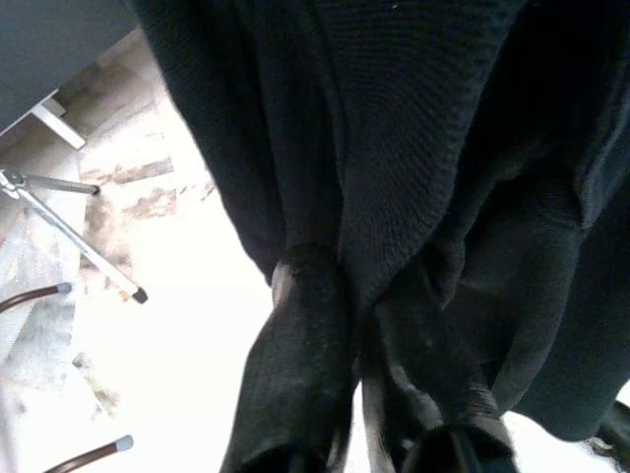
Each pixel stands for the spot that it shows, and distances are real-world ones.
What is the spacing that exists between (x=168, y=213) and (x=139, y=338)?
32.2cm

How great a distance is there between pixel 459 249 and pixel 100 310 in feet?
3.373

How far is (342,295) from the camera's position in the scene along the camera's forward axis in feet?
0.224

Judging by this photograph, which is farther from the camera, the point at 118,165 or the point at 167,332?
the point at 118,165

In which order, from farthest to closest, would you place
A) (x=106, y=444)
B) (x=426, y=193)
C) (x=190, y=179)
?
(x=190, y=179) > (x=106, y=444) > (x=426, y=193)

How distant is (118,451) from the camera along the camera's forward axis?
2.464 feet

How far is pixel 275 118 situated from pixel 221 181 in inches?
0.92

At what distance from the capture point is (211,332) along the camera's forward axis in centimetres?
83.4

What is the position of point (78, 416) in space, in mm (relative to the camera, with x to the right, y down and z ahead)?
(-506, 380, 826)

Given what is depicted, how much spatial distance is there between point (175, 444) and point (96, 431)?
0.187m

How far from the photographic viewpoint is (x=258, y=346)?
6.2 cm

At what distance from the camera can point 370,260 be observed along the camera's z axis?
67 millimetres

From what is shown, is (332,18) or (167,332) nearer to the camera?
(332,18)

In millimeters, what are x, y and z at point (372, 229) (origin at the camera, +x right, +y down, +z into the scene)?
(9, -1, 66)

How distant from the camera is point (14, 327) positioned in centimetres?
98.7

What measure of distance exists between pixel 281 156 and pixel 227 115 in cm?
1.5

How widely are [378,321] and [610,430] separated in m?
0.692

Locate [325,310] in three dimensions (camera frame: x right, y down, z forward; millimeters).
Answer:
(1, 12, 64)

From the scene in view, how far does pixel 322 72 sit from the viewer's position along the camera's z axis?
68 millimetres

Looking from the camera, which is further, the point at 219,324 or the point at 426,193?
the point at 219,324

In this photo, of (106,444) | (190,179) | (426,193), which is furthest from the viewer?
(190,179)

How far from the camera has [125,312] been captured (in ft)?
3.003

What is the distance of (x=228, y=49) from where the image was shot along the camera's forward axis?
8.0 centimetres
